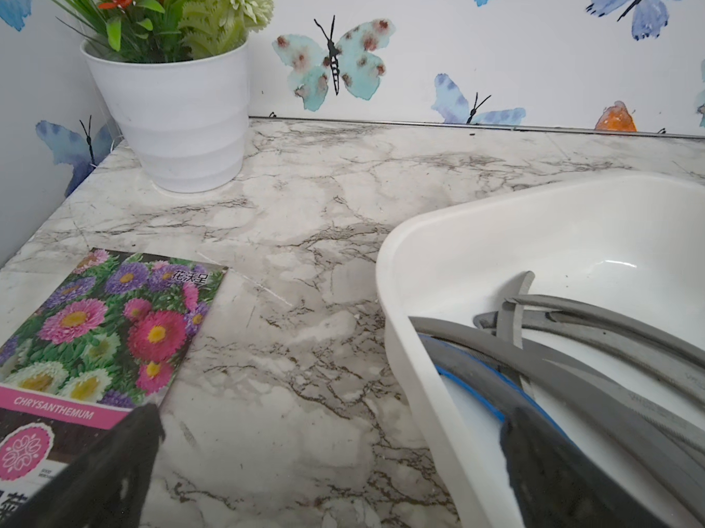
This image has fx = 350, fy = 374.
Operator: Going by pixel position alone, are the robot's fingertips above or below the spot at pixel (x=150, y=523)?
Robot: Above
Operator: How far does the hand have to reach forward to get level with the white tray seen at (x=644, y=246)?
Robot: 0.161 meters
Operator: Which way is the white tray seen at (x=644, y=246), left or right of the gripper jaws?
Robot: Right
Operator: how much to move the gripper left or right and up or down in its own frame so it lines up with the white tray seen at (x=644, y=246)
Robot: Right: 0.238 meters, down: 0.044 meters
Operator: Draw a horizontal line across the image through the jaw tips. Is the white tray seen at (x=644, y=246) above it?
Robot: Yes
